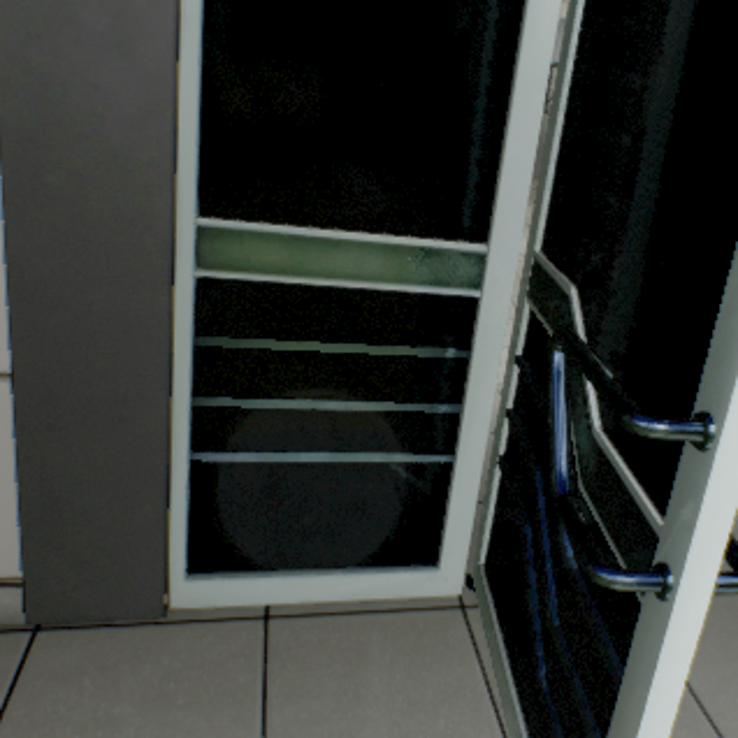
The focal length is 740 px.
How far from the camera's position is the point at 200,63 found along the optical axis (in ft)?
4.82

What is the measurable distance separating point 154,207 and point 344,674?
3.63 ft

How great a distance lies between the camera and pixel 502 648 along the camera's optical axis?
174 cm

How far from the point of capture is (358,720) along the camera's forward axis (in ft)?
5.42

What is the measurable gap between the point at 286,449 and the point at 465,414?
44 centimetres

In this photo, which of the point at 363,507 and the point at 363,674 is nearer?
the point at 363,674

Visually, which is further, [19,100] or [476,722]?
[476,722]

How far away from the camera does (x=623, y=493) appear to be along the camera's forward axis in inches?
42.8

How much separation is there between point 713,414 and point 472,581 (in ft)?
4.45

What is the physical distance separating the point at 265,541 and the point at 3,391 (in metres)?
0.68

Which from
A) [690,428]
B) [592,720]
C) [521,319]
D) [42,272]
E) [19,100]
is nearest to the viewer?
[690,428]

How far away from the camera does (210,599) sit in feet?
6.39

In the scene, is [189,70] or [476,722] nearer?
[189,70]

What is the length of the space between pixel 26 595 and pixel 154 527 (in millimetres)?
313

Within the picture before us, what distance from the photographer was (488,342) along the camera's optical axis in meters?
1.76

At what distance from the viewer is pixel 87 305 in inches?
62.8

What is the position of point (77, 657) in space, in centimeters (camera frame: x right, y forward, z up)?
(-61, 179, -63)

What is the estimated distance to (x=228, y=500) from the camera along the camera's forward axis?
1.88m

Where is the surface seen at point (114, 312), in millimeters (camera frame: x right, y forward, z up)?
(-498, 1608, 121)

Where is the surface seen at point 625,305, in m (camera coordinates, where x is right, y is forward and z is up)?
(0.42, 1.15, 0.10)

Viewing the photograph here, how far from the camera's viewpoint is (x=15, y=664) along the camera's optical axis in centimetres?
177

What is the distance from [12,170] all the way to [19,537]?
2.68 feet

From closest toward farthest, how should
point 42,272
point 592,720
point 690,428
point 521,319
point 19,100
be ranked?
1. point 690,428
2. point 592,720
3. point 19,100
4. point 42,272
5. point 521,319
